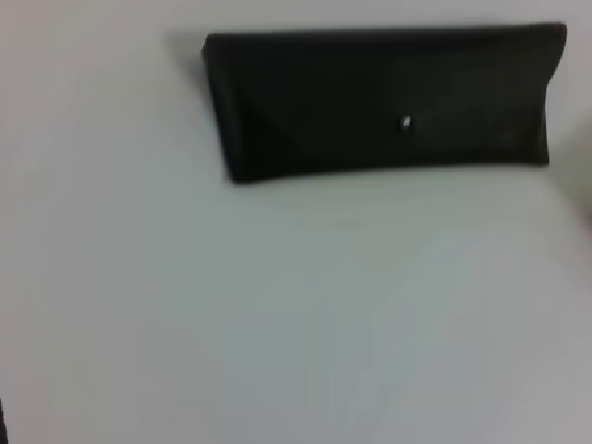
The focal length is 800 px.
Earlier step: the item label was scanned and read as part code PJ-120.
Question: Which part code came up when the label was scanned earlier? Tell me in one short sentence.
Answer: The scanned part code was PJ-120.

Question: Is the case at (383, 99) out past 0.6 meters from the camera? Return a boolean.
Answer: False

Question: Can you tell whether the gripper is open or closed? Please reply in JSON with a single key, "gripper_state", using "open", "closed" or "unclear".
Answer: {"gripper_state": "unclear"}

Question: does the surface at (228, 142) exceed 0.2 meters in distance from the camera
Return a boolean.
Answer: True

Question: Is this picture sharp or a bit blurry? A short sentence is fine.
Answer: The picture is rather blurry, with soft edges throughout.

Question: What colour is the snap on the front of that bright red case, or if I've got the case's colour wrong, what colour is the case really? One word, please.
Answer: Black

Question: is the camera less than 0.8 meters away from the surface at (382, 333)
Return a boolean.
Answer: True

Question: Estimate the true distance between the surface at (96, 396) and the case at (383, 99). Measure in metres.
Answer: Approximately 0.186 meters

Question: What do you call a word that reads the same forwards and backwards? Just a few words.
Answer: A palindrome

